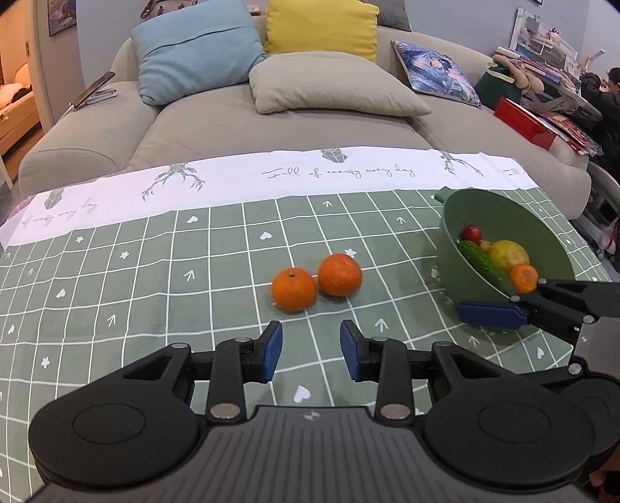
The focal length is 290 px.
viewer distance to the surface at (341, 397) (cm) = 22.6
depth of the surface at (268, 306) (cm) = 28.4
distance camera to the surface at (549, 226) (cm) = 43.3
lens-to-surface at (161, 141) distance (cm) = 53.9
